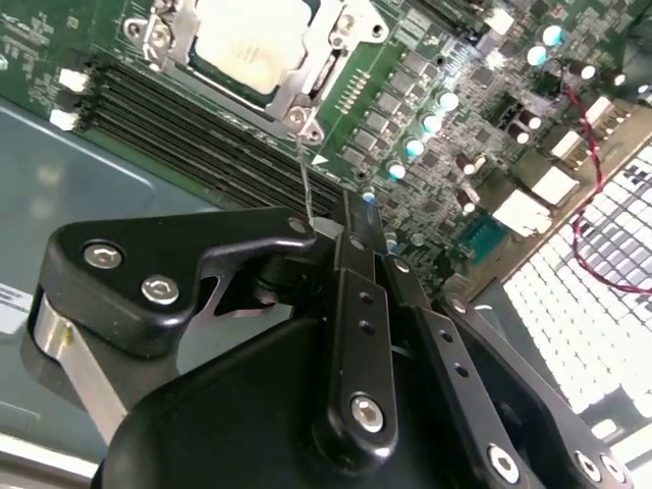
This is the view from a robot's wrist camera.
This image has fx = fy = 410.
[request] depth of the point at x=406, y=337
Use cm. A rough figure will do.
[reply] 10 cm
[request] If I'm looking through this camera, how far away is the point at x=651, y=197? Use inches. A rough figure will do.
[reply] 6 in
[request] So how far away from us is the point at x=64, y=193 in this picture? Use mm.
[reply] 192 mm
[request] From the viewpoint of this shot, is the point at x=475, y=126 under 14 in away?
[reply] yep
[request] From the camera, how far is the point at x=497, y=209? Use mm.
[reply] 192 mm
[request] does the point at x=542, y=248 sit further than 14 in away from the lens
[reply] nope
